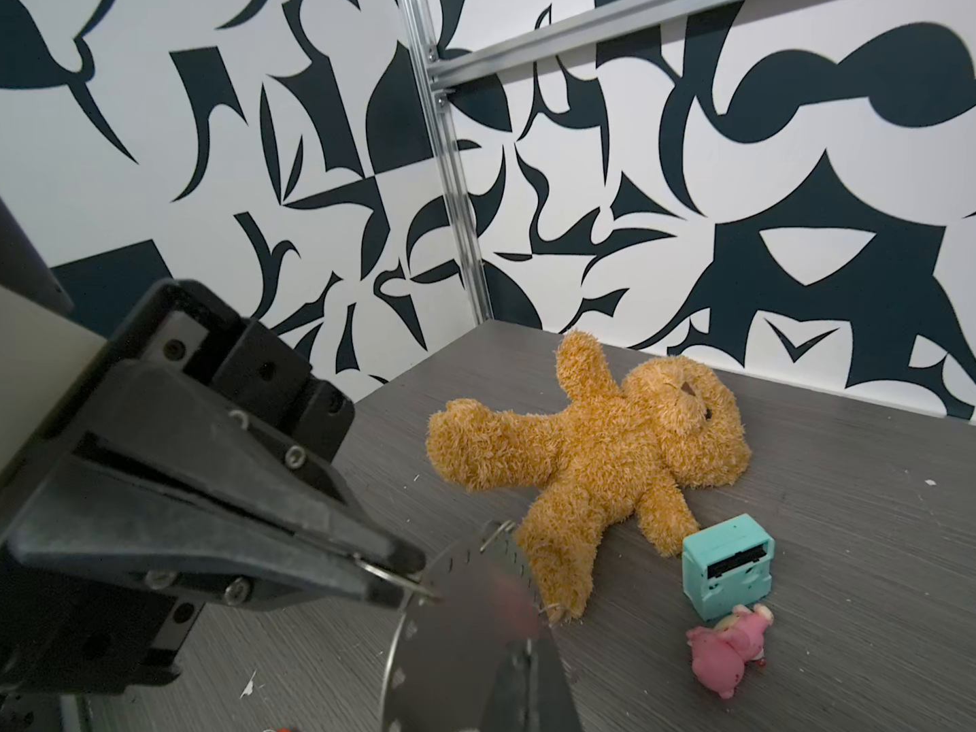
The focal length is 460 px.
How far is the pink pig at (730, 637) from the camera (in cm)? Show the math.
Actual size ≈ 6.4 cm
Opposite edges: (698, 679), (755, 605)
Size in pixels = √((755 − 698)² + (679 − 605)²) = 93 px
Distance from the camera = focal length × actual size ÷ size in pixels = 460 × 6.4 ÷ 93 = 31.7 cm
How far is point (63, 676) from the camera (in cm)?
11.3
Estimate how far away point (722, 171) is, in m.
0.566
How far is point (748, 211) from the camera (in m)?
0.567
